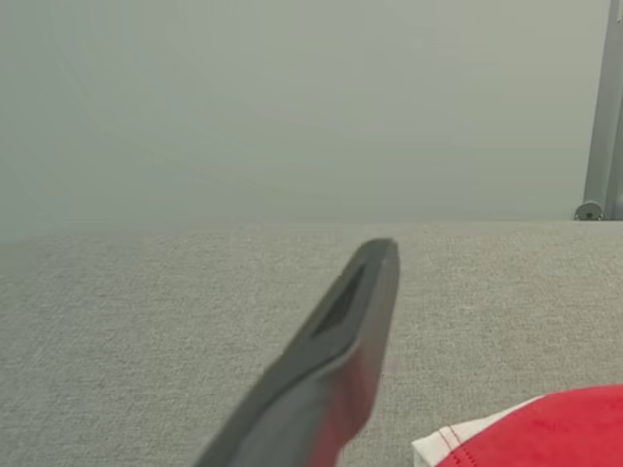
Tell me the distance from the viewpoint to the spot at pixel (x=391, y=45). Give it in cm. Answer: 66.4 centimetres, roughly.
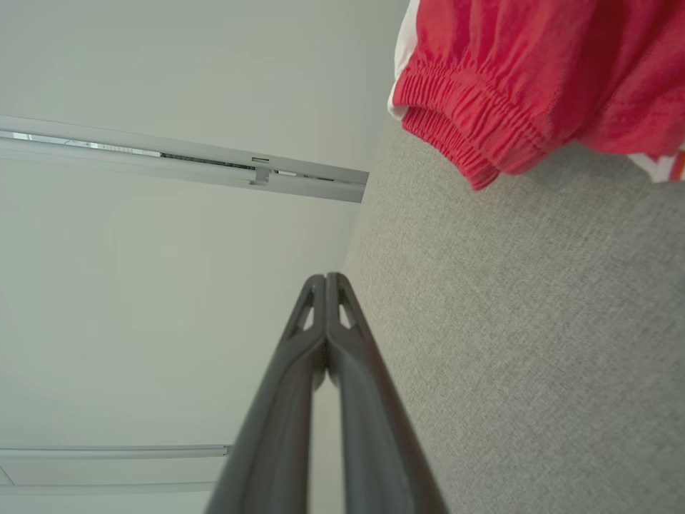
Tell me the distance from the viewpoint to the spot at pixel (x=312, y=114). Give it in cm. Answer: 67.3 centimetres, roughly.
